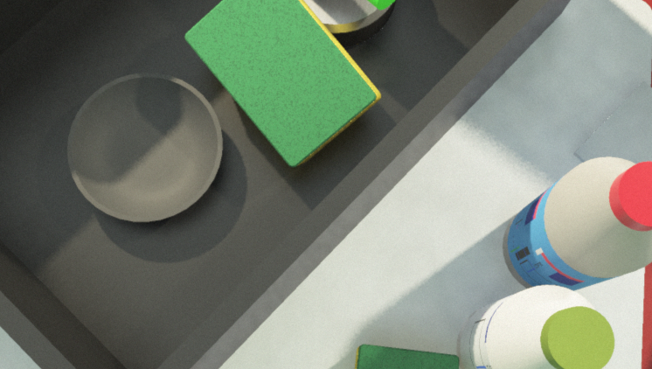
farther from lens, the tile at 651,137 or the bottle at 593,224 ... The tile.
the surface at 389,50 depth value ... 22.7 inches.
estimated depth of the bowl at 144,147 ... 21.9 inches.
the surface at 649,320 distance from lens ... 21.4 inches.
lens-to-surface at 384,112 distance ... 22.3 inches.
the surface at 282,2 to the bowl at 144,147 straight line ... 5.2 inches.
